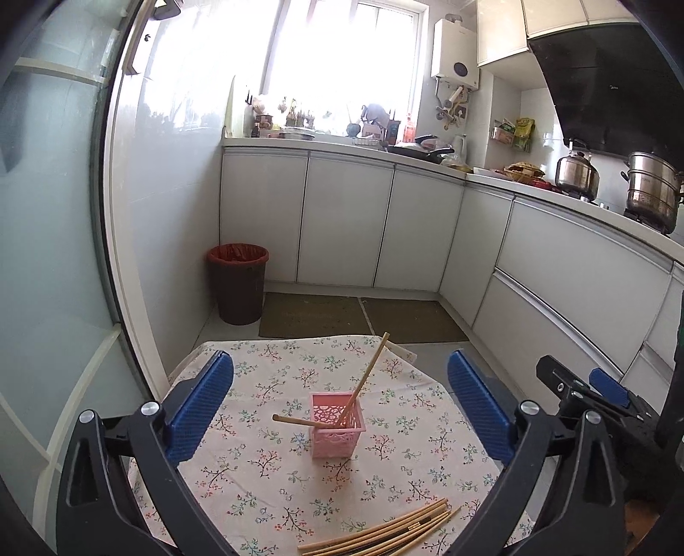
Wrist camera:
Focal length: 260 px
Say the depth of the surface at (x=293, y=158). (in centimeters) Approximately 107.9 cm
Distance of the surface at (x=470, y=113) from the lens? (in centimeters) Approximately 147.3 cm
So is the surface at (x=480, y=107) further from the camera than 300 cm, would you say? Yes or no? No
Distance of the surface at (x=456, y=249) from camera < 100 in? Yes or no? Yes
